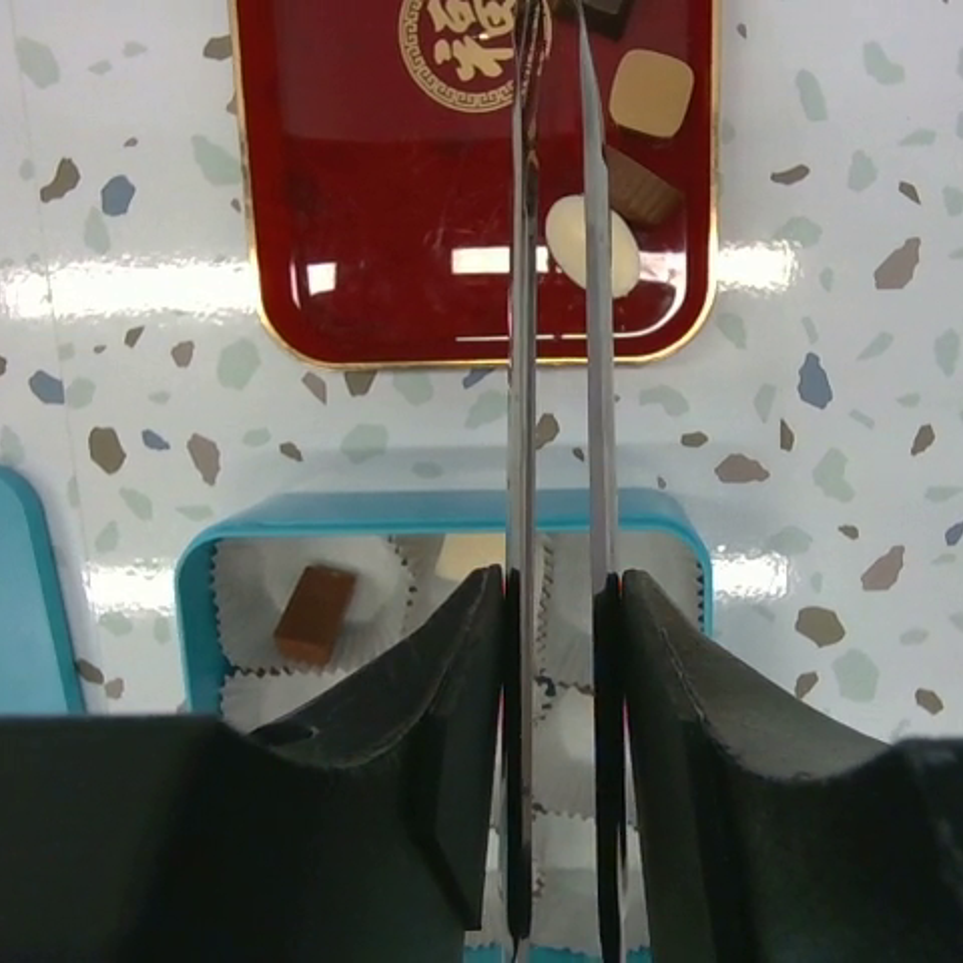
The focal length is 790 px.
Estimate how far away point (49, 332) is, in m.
0.31
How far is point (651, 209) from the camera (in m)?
0.28
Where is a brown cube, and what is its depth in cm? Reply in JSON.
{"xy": [305, 632], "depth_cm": 29.3}
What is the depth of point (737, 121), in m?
0.29
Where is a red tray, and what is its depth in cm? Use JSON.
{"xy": [378, 145], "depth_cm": 29.2}
